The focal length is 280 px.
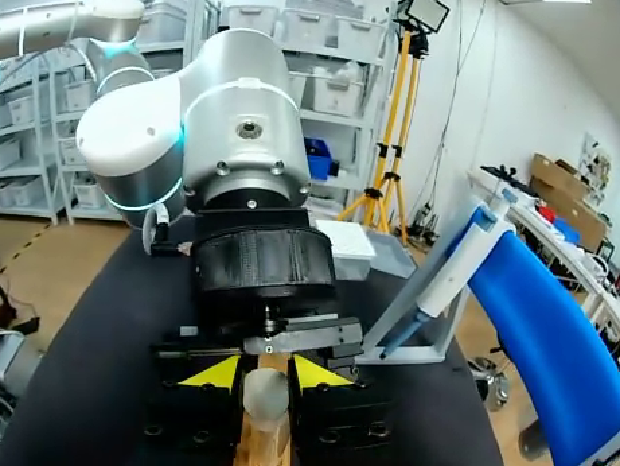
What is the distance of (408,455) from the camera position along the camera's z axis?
0.854 ft

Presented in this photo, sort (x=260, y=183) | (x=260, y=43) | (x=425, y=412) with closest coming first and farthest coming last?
(x=260, y=183), (x=260, y=43), (x=425, y=412)

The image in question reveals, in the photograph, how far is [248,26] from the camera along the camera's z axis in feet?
4.321

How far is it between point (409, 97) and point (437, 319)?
1.685 metres

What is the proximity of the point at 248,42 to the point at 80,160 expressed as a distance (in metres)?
2.149

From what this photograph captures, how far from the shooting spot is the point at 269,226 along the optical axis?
0.110 meters

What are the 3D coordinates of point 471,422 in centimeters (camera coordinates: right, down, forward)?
(25.7, 26.9, 30.4)

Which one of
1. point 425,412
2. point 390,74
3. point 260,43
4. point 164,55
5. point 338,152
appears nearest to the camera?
point 260,43

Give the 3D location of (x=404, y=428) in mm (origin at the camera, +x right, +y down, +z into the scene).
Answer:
(136, 252, 297)

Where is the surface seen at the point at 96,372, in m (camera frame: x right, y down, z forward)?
(-0.288, 0.189, 0.271)

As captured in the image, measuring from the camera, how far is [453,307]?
0.355m

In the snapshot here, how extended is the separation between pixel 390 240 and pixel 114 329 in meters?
0.622

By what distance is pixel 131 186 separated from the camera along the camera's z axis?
21.8cm

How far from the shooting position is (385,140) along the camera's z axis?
1.596 m

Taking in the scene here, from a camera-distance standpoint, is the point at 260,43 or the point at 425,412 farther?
the point at 425,412

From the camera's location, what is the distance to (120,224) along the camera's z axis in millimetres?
1920

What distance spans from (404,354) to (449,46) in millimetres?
2566

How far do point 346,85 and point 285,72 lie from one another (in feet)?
4.773

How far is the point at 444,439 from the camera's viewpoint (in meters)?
0.280

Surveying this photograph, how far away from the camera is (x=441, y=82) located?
6.603 feet

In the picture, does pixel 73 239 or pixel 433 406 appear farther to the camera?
pixel 73 239

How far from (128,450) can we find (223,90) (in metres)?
0.378

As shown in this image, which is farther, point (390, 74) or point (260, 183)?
point (390, 74)
